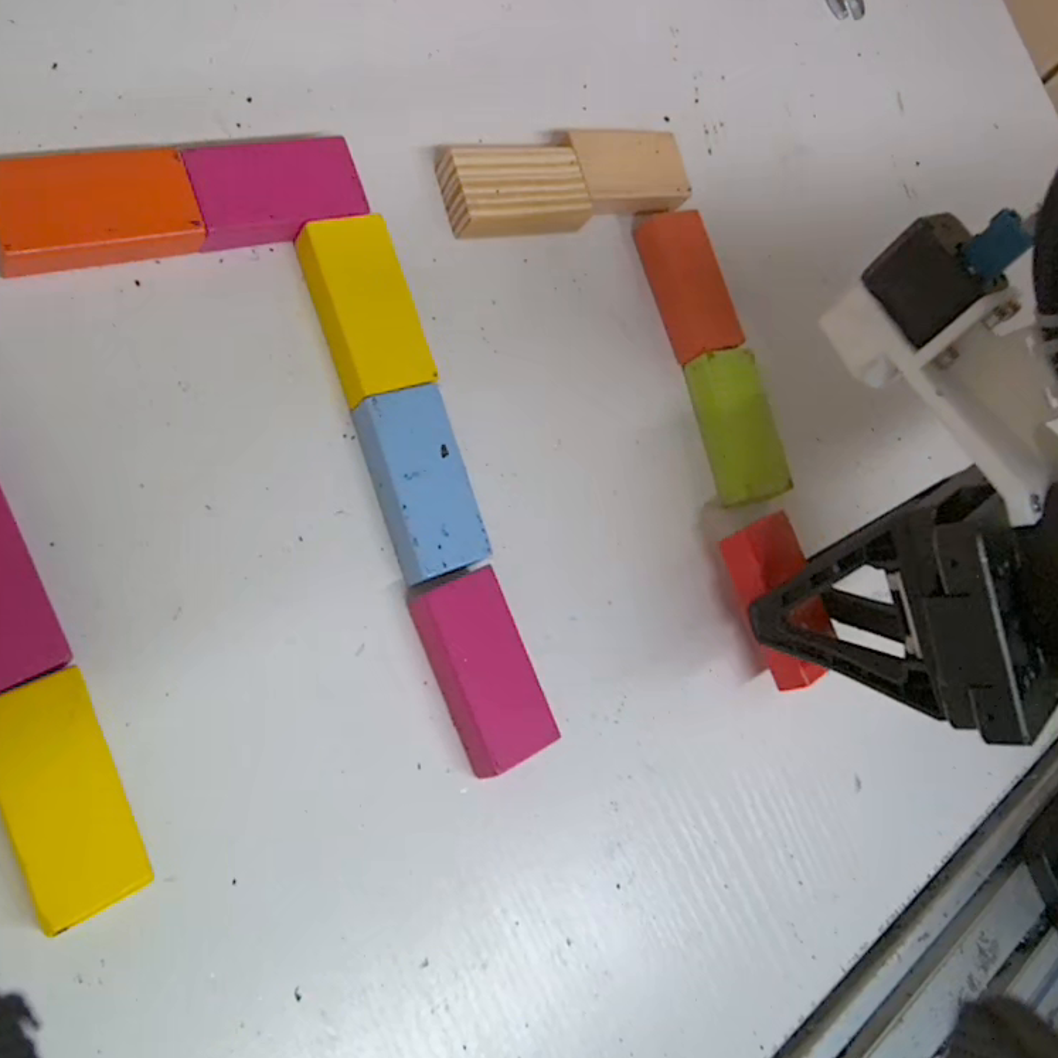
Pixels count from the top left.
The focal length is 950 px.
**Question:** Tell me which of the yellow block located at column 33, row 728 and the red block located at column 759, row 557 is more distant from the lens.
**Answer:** the red block

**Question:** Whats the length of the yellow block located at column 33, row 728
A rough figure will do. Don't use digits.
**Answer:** two inches

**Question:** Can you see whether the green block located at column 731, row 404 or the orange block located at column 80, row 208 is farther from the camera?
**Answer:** the green block

